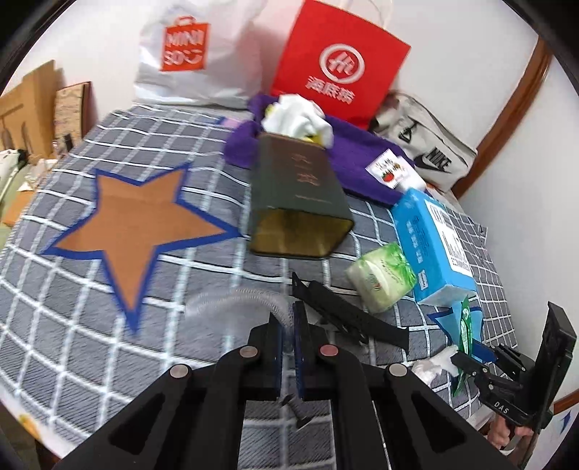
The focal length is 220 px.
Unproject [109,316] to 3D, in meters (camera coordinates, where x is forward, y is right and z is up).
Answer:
(0.123, -0.133, -0.049)

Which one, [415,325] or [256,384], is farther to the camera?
[415,325]

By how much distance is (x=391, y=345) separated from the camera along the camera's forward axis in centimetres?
18.9

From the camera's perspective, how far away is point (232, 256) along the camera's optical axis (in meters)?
0.188

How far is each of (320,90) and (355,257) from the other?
347mm

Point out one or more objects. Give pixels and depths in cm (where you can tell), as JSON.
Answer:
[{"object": "dark green tin", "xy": [297, 203], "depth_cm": 16.1}, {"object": "pale green tissue pack", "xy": [380, 282], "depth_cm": 19.9}, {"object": "thin clear plastic wrapper", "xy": [232, 300]}, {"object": "blue tissue pack", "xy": [431, 239], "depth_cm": 22.3}, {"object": "black strap", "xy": [344, 315], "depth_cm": 18.0}]

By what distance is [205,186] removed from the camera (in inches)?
8.53

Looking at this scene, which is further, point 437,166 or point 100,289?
point 437,166

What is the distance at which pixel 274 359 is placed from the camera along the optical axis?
0.237 feet

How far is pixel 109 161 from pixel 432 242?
408mm

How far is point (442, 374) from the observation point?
0.186 metres

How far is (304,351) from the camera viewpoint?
0.076 metres

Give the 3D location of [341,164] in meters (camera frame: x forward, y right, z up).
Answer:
(0.338, 0.091, 0.143)

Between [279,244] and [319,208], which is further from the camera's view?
[279,244]

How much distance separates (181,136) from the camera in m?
0.262

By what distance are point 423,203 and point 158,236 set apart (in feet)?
1.031

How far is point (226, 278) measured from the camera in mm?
174

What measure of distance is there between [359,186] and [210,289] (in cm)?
23.2
